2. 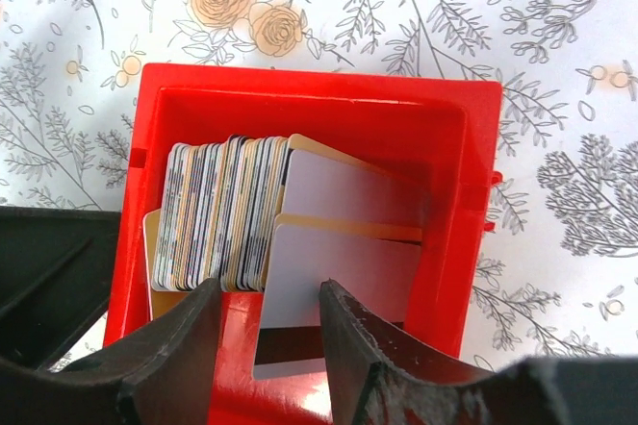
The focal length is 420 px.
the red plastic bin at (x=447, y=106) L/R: Right
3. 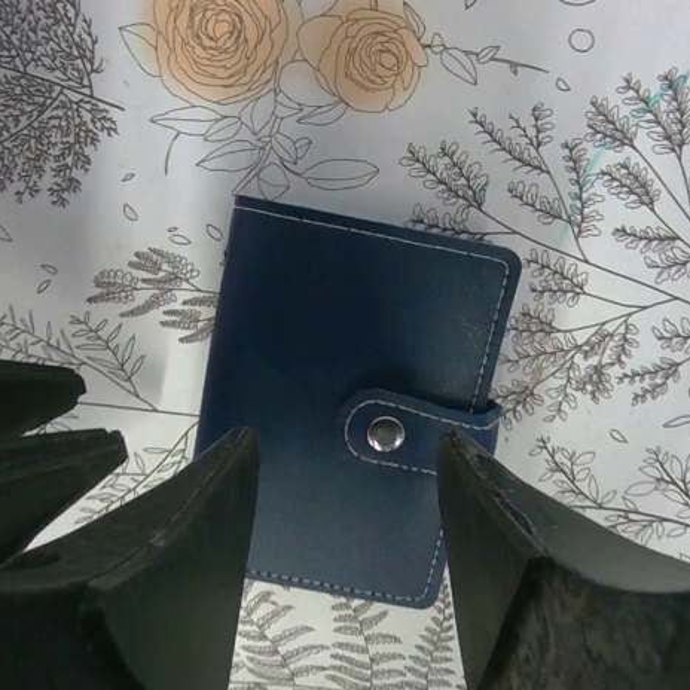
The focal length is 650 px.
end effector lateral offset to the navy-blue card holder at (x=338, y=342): Left by 0.2 cm
